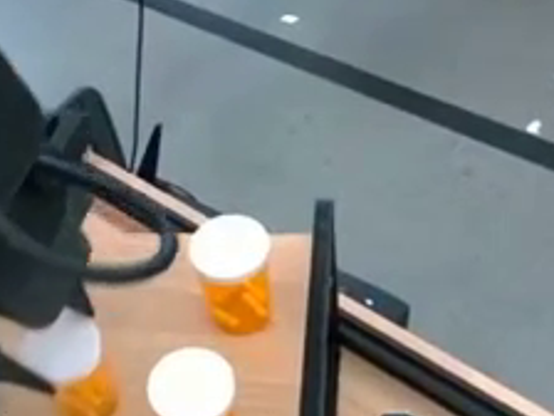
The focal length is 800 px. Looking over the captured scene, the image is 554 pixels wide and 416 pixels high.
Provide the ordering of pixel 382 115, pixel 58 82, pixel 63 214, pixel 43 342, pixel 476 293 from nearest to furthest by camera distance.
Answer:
1. pixel 63 214
2. pixel 43 342
3. pixel 476 293
4. pixel 382 115
5. pixel 58 82

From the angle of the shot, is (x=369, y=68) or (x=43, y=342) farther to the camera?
(x=369, y=68)

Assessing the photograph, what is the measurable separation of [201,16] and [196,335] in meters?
1.977

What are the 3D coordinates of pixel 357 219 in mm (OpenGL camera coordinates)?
(165, -29, -1828)

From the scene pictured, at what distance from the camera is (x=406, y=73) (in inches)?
83.37

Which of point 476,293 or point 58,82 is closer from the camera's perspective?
point 476,293

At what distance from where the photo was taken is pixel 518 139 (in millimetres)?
1942

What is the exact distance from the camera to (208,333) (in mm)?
498

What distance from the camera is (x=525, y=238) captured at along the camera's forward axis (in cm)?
176.2

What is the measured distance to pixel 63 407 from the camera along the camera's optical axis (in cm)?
45.4

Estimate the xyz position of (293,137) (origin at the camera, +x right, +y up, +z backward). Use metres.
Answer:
(0.028, 0.166, -2.014)

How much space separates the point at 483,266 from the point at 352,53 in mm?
725

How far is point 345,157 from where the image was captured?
6.408ft

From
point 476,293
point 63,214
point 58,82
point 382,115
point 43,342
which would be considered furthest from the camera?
point 58,82

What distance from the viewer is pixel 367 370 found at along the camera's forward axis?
0.640m

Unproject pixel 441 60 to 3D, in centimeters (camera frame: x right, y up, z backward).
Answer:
(38.6, 35.2, -213.6)

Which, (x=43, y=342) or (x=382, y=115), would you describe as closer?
(x=43, y=342)

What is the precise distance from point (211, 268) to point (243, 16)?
6.478 ft

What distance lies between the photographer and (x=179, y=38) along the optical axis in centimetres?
231.2

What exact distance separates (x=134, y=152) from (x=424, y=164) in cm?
69.1

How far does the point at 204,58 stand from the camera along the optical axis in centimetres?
224.1

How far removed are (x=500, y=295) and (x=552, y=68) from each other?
670 millimetres

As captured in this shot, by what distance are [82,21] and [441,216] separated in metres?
1.248
